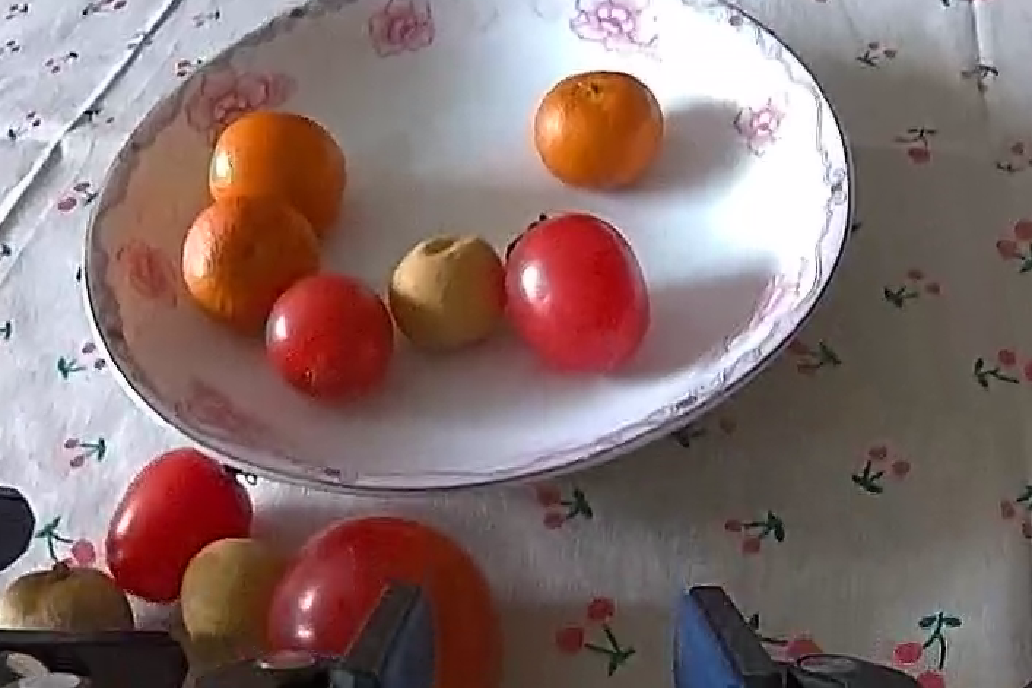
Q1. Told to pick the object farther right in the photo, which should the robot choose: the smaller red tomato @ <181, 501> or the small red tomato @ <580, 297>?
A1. the small red tomato

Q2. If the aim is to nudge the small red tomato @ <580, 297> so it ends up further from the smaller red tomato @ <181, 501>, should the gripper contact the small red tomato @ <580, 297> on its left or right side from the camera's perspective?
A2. left

